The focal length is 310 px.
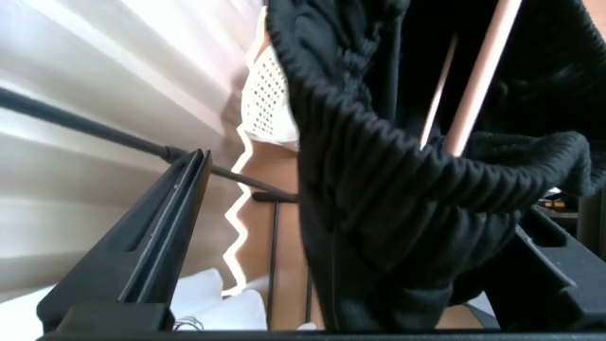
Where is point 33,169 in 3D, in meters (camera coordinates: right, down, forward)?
(-0.497, -0.004, 0.579)

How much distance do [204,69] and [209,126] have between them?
19.9cm

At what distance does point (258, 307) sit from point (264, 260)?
0.414 metres

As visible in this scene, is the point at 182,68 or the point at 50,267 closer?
the point at 50,267

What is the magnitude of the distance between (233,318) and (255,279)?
1.783ft

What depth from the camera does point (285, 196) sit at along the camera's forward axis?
1.337 m

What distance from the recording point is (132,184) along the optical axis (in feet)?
2.669

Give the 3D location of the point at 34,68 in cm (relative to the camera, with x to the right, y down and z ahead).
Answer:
(-49.3, -19.1, 57.8)

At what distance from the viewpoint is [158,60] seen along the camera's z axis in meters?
0.875

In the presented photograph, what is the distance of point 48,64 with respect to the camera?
59.9 centimetres

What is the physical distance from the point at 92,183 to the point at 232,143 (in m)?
0.647

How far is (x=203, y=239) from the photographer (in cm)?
112.8

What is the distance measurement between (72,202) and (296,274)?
0.861 metres

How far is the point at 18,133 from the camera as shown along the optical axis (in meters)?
0.551

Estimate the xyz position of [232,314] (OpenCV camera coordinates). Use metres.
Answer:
(-0.172, 0.372, 0.802)

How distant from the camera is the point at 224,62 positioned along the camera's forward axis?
1.212 meters

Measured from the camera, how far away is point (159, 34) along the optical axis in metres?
0.875

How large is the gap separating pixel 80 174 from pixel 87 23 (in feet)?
1.078

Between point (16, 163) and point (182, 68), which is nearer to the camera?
point (16, 163)

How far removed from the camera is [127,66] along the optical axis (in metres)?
0.775

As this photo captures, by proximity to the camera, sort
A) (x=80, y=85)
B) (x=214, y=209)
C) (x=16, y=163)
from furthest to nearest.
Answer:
1. (x=214, y=209)
2. (x=80, y=85)
3. (x=16, y=163)

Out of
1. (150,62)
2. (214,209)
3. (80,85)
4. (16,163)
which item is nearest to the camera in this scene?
(16,163)

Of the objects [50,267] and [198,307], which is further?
[198,307]
